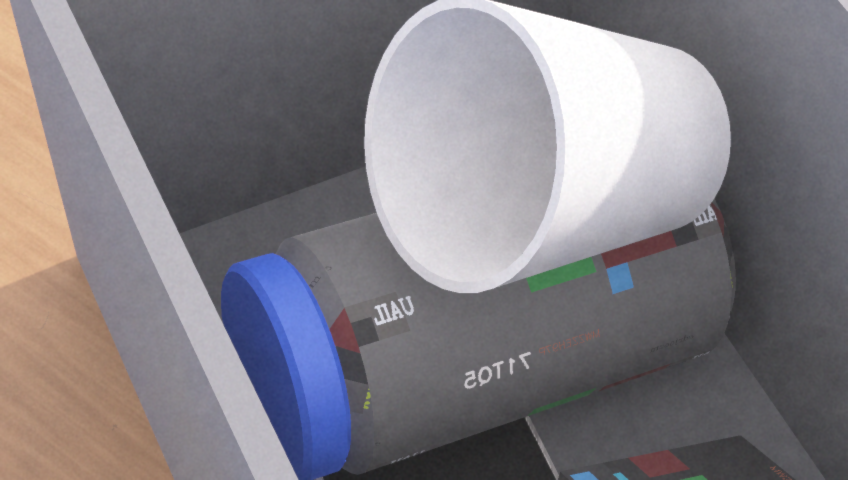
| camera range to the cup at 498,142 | 48 cm. |
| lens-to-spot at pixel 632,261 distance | 50 cm. |
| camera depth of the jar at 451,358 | 47 cm. |
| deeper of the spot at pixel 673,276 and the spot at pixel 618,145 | The spot at pixel 673,276. |
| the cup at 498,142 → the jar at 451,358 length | 7 cm. |
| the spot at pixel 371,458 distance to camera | 48 cm. |
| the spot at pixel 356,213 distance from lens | 60 cm. |
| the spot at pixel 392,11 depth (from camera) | 55 cm. |
